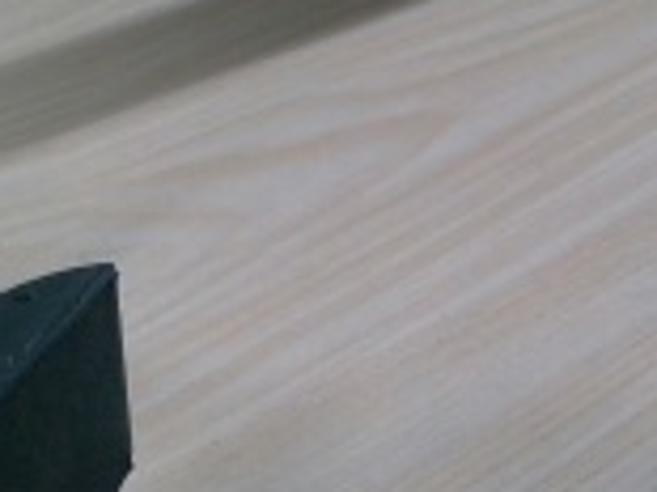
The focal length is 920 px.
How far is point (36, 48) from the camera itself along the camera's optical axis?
0.681 ft

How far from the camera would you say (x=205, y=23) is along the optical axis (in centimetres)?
21.1

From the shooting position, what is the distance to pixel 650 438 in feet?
0.399

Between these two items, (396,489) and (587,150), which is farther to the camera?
(587,150)

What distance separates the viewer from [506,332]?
0.448 ft

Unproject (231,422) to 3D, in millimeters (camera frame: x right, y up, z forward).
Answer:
(-13, -25, 129)

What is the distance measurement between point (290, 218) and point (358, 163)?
0.062 feet

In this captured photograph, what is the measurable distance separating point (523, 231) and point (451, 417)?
0.133 feet

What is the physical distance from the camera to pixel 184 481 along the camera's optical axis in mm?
122

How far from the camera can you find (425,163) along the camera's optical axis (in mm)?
168

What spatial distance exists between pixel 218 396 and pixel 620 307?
0.062 metres

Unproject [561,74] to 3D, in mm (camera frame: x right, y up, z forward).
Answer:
(48, 35, 187)

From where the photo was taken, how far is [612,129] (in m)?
0.172

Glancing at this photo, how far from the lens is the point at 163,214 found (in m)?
0.162

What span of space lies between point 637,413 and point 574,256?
0.032m

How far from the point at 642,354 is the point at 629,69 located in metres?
0.077

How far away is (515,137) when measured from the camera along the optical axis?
0.172 metres

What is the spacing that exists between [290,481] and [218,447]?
0.012 m

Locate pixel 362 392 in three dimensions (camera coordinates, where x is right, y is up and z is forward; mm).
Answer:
(5, -21, 131)
